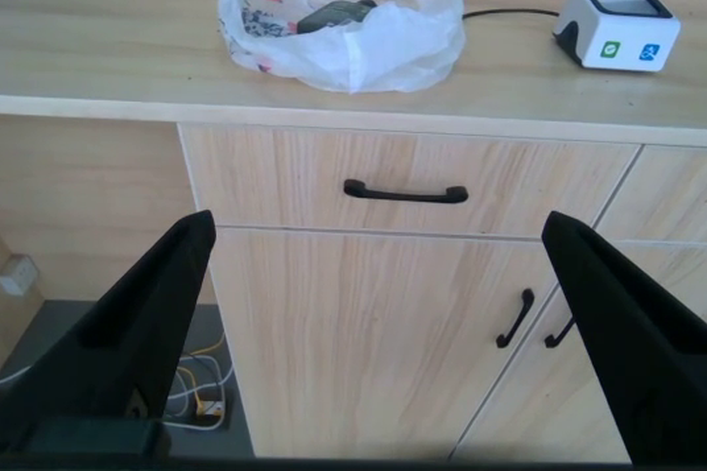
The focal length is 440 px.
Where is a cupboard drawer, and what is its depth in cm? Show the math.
Position in the image: (404, 181)
Endpoints: (191, 172), (608, 193)
Size in pixels = √((608 − 191)² + (193 − 172)²) = 418 px
True size ≈ 44.3 cm
Distance = focal length × true size / size in pixels = 440 × 44.3 / 418 = 46.6 cm
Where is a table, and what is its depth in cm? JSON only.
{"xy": [87, 62], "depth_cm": 44.9}
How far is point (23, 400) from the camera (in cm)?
6.7
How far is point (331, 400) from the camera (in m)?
0.800
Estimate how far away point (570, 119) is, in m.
0.422
